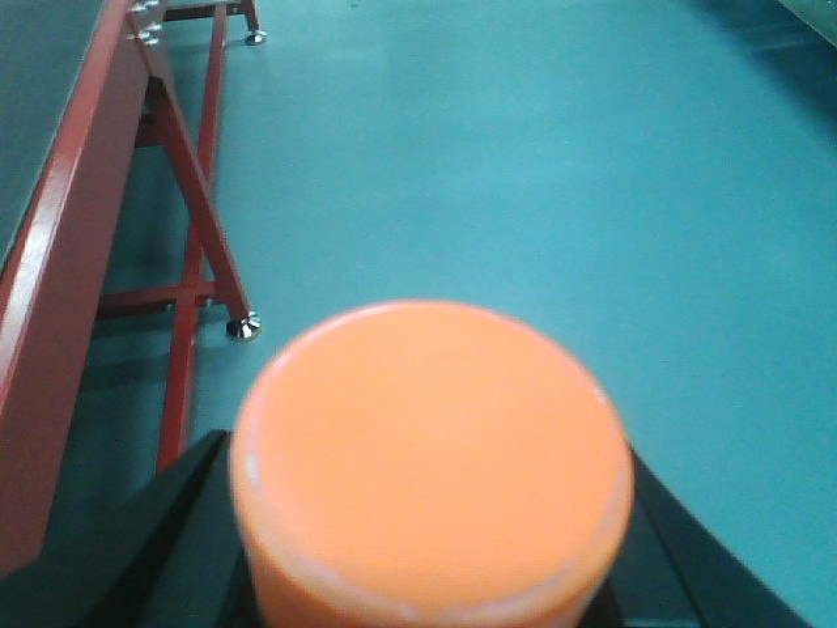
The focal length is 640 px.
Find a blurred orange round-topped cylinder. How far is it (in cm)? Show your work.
Position in the image: (432, 445)
Edge pixels: (230, 464), (632, 464)
Size in pixels = 632 - 230 = 402 px
Actual size: about 5.2 cm
Depth = focal length * actual size / size in pixels = 640 * 5.2 / 402 = 8.3 cm
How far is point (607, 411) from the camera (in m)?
0.089
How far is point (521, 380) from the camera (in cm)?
9.2
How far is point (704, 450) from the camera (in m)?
1.187
